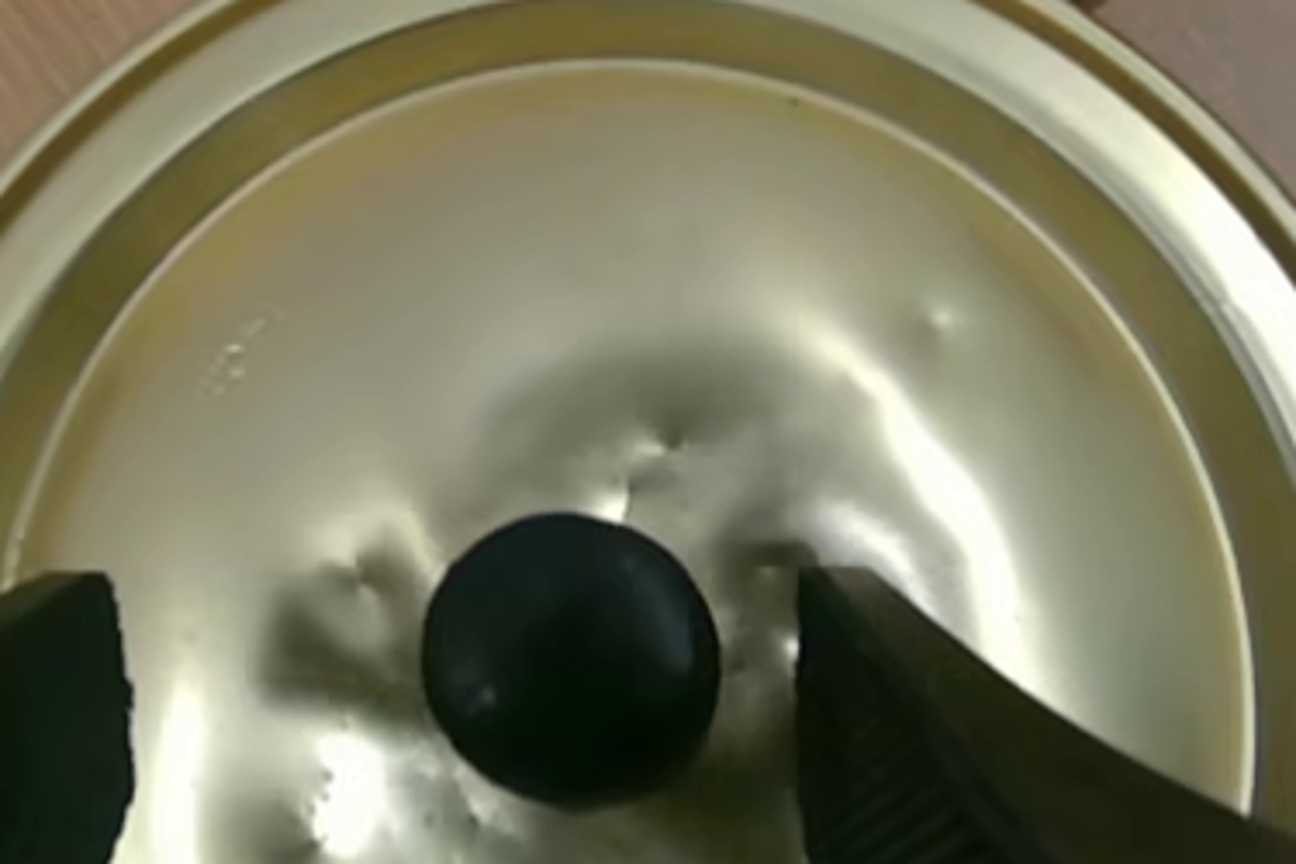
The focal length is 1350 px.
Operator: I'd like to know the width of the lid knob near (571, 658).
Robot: Approx. 2.6 centimeters.
